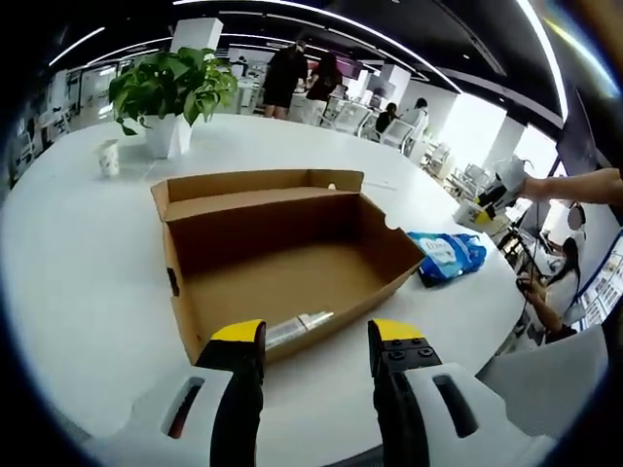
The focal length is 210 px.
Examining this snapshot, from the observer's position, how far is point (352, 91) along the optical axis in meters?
3.28

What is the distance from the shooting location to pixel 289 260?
29.8 cm

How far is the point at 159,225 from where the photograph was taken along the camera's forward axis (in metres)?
0.26

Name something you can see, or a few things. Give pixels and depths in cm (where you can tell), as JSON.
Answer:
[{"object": "potted plant", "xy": [174, 92], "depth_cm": 28.5}, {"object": "small paper cup", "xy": [109, 157]}, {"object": "shoe box", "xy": [282, 259], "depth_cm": 29.5}, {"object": "white round table", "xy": [79, 282]}]

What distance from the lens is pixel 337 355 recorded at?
0.21 metres

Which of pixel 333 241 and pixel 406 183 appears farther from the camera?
pixel 406 183

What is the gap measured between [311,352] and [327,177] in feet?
1.03

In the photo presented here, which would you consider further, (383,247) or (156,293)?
(383,247)

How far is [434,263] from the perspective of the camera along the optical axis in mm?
325

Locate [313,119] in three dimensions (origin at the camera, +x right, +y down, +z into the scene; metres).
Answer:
(-0.074, -1.590, 2.592)

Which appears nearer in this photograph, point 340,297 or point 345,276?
point 340,297

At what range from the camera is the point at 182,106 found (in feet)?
1.07

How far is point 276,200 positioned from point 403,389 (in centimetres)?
23.5

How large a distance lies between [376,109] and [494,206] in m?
3.80

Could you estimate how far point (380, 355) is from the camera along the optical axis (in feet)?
0.26

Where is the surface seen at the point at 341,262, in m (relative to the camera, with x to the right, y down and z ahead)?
(0.035, 0.048, 0.325)

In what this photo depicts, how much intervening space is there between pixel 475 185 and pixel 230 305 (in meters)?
4.50

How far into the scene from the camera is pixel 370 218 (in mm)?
320
